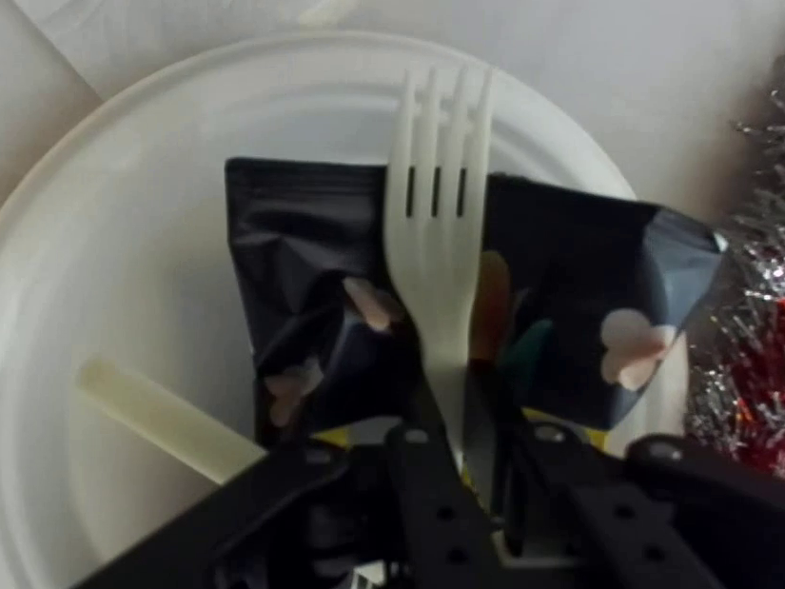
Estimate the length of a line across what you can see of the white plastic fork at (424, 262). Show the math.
True size ≈ 2.1 cm
Endpoints: (386, 259), (477, 268)
Apparent size = √((477 - 386)² + (268 - 259)²) = 91 px
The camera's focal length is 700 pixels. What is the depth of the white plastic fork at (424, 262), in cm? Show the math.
Distance from the camera = focal length · true size / apparent size = 700 · 2.1 / 91 = 16.2 cm
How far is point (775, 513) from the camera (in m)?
0.104
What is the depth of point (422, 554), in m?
0.090
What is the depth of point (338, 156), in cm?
20.4
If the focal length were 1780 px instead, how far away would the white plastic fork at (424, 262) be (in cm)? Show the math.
Distance from the camera = focal length · true size / apparent size = 1780 · 2.1 / 91 = 41.1 cm
